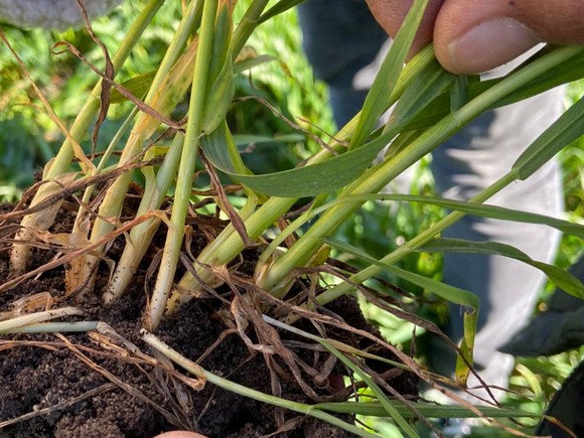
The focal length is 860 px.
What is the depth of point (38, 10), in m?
0.194
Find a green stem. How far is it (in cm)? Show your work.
Position in the image: (404, 162)
Edge pixels: (262, 283), (579, 47)
Size in the image = √((579 − 262)² + (283 − 47)²) = 395 px
Physical size ≈ 6.8 cm
Distance = focal length × physical size / size in the image = 860 × 6.8 / 395 = 14.8 cm
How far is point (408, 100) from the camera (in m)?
0.141
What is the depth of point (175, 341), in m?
0.160
